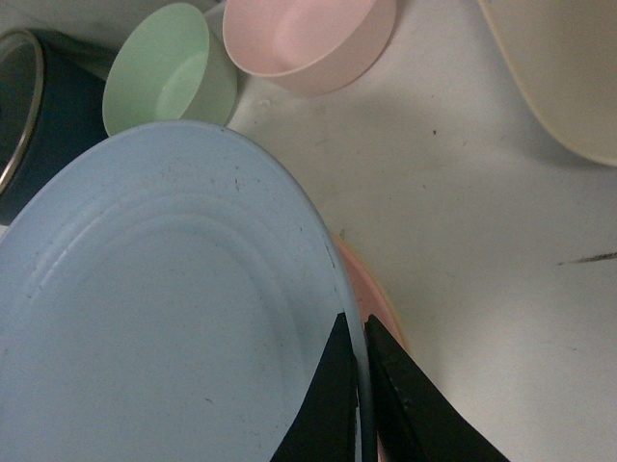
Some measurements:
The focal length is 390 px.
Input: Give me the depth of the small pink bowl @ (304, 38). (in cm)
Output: Depth: 27.0 cm.
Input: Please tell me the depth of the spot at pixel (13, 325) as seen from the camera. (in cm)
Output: 17.9 cm from the camera.
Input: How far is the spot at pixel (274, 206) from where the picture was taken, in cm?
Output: Around 14.1 cm.
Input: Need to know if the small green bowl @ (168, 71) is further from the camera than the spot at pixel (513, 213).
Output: yep
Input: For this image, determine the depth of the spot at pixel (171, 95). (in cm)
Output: The depth is 33.3 cm.
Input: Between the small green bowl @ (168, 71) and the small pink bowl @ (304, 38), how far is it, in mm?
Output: Straight line: 133 mm.
